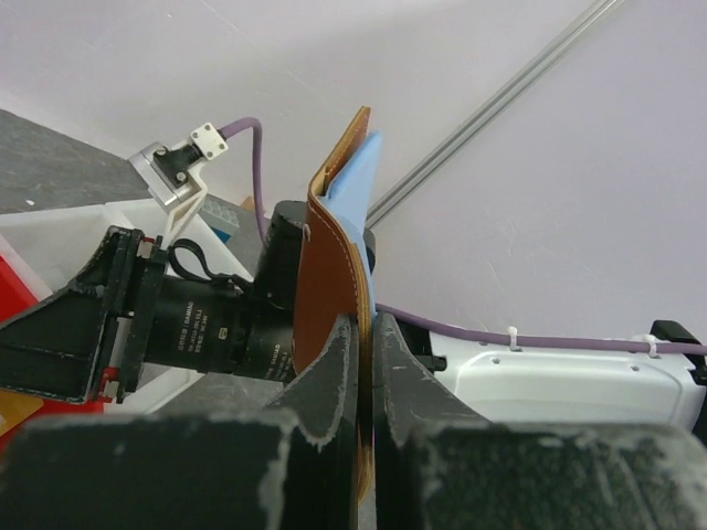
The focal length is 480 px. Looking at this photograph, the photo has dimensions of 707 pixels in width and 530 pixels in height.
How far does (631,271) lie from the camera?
2.521ft

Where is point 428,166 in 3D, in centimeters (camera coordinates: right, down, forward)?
(16.1, -21.2, 102.2)

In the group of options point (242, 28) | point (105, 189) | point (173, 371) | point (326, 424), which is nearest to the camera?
point (326, 424)

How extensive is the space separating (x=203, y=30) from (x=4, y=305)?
443mm

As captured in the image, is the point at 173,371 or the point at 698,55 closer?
the point at 173,371

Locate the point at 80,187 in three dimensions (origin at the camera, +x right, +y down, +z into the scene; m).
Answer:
(-0.317, -0.090, 0.565)

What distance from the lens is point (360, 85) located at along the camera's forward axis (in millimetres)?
800

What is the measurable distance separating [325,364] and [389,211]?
97.9cm

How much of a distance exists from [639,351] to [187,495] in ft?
1.191

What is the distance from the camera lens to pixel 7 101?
1.895ft

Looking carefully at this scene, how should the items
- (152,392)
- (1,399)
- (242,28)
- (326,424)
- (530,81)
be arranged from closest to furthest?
1. (326,424)
2. (1,399)
3. (152,392)
4. (242,28)
5. (530,81)

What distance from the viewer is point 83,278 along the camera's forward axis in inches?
10.53

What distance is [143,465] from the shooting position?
1.28 inches

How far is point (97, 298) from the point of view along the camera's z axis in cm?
26.6

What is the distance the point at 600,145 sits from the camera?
83.7 centimetres

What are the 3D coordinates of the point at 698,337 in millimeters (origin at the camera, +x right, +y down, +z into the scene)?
(525, 110, 697)

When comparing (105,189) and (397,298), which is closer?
(105,189)

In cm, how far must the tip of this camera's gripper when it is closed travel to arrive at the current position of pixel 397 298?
87.3

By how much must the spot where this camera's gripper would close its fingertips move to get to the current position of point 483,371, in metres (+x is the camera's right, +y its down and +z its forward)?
(0.078, 0.049, 0.151)

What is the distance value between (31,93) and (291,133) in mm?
362

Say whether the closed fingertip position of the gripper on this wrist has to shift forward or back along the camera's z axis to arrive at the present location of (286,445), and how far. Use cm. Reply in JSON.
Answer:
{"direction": "back", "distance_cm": 11.3}

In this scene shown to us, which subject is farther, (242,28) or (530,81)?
(530,81)

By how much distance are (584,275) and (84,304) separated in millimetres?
772

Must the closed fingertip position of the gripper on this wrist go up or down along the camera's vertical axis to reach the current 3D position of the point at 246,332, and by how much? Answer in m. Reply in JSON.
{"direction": "down", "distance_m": 0.023}

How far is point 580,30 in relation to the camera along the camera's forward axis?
884mm

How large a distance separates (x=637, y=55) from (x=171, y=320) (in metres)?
0.916

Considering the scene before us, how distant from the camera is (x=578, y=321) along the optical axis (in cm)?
80.0
